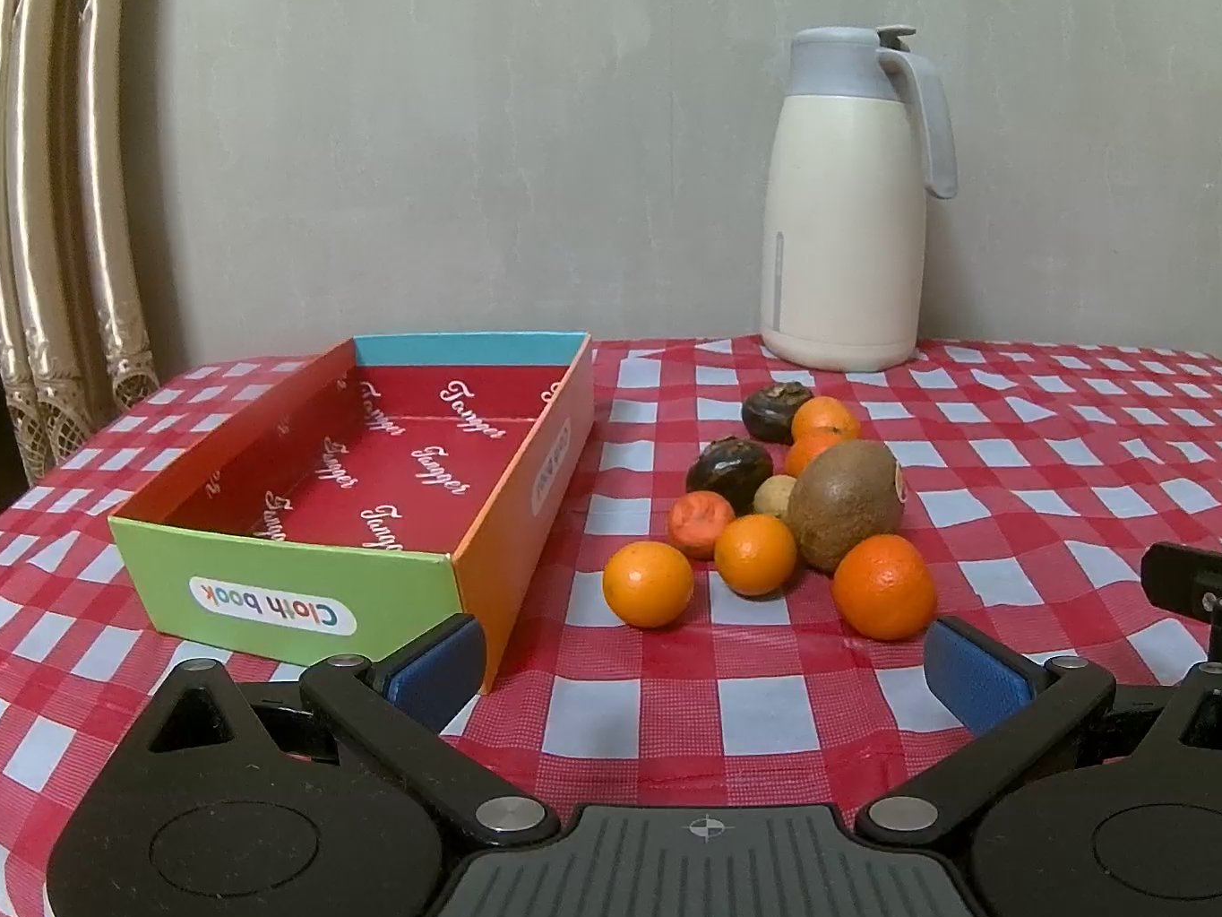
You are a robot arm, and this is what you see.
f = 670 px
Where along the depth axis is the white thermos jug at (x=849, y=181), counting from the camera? The camera is 44.0 centimetres from the white thermos jug at (x=849, y=181).
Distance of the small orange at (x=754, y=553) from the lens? 25.1 centimetres or so.
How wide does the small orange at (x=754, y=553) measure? 3.1 centimetres
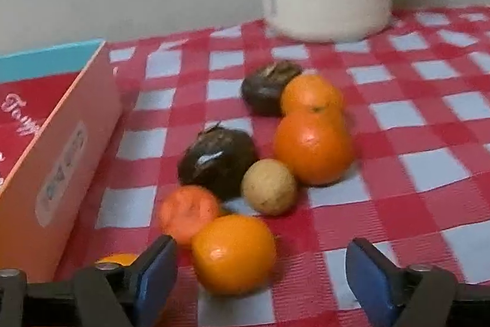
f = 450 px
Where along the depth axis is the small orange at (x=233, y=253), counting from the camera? The camera is 16.3 centimetres from the small orange at (x=233, y=253).
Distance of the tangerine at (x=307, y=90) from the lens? 25.5 centimetres or so.
